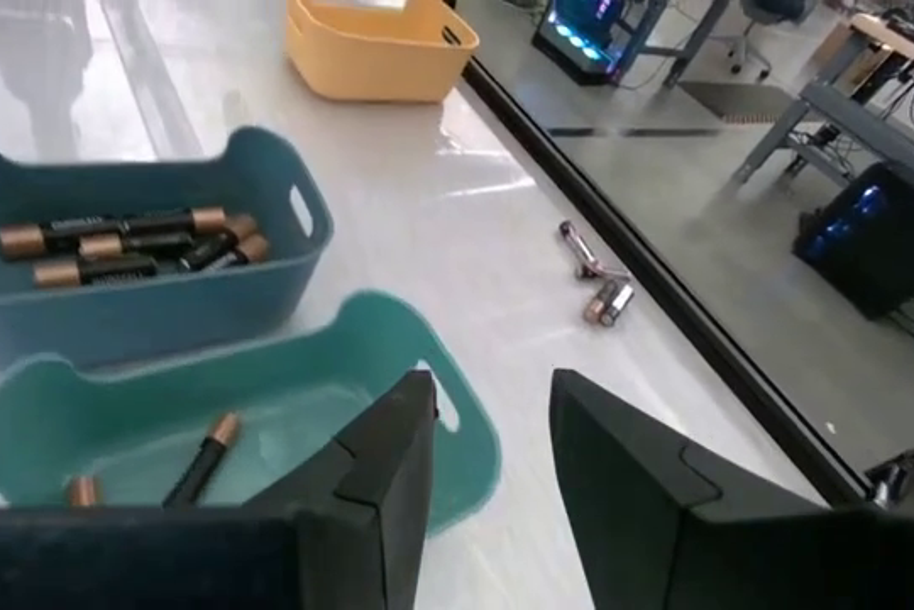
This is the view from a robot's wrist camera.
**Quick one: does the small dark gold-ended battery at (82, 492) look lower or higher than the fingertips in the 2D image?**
The small dark gold-ended battery at (82, 492) is lower in the 2D image.

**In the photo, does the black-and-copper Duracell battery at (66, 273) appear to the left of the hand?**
yep

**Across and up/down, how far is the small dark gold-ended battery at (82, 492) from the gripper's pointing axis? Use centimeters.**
Aligning the claw with the small dark gold-ended battery at (82, 492) in the tool frame takes 14.1cm left and 7.6cm down.

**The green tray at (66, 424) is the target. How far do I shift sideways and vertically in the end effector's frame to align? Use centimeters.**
The alignment correction needed for the green tray at (66, 424) in the tool frame is 14.4cm left and 5.2cm down.

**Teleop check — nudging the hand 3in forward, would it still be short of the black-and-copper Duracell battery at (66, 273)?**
yep

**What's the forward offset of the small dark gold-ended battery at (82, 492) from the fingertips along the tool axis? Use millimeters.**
Approximately 64mm.

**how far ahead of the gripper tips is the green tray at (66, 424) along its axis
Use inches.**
I'd say 2.8in.

